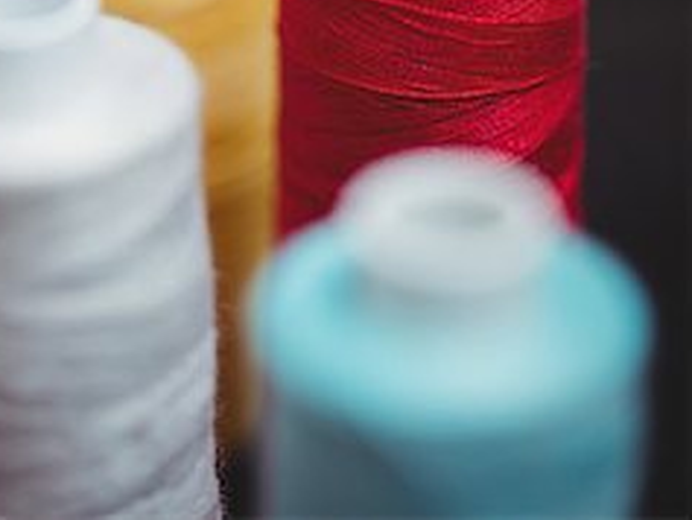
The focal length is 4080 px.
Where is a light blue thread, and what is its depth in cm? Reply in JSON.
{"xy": [451, 392], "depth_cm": 36.0}
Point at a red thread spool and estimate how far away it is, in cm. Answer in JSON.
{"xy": [427, 10], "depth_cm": 43.9}
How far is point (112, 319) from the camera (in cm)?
40.3
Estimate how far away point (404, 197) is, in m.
0.366
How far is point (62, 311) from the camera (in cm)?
40.0
